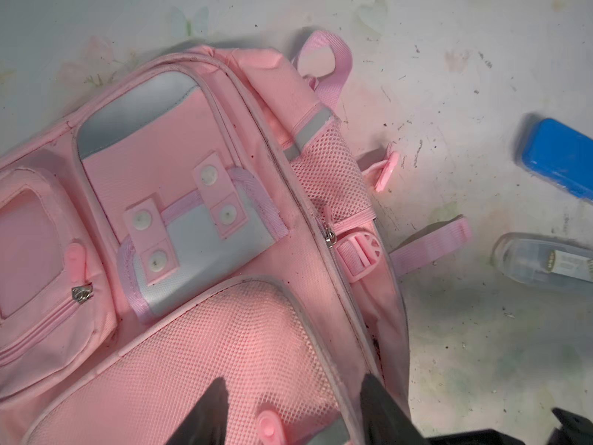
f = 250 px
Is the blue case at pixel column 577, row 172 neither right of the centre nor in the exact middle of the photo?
no
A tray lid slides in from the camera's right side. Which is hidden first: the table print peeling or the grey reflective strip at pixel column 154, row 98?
the table print peeling
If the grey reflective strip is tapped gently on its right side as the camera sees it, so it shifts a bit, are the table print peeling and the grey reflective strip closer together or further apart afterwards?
further apart
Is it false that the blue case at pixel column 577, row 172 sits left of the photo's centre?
yes
